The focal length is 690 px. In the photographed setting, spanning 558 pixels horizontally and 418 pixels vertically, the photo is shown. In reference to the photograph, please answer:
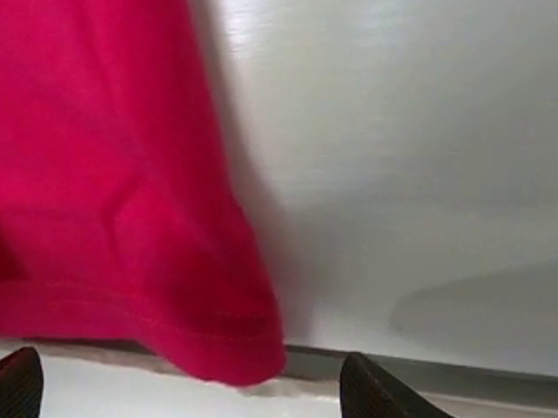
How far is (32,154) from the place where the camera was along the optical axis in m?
0.166

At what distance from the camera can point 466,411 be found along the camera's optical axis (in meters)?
0.162

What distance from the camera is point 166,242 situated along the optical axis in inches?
6.30

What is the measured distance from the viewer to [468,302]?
15.0 cm

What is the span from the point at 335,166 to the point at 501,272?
40 millimetres

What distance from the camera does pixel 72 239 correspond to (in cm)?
17.7

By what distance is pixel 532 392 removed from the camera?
158mm

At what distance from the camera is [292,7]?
0.407 feet

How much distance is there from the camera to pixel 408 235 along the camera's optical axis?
145mm

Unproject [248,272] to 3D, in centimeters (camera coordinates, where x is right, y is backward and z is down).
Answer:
(-0.7, -16.0, 1.5)

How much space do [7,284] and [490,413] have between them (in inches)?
5.38

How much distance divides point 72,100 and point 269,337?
72 millimetres

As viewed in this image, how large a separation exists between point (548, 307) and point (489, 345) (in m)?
0.018

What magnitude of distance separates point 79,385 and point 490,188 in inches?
5.96

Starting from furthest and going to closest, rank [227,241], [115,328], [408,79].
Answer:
[115,328], [227,241], [408,79]

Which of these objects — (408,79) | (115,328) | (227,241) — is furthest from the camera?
(115,328)

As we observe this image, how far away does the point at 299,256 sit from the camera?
15.9 centimetres

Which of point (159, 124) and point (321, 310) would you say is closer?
point (159, 124)

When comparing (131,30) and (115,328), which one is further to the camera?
(115,328)

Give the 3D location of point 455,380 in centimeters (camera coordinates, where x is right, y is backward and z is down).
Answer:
(4.2, -16.4, 4.1)

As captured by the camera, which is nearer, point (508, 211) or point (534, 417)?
point (508, 211)

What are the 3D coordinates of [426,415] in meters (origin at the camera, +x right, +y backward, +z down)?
(0.022, -0.104, 0.032)

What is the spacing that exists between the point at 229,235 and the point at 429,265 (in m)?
0.044
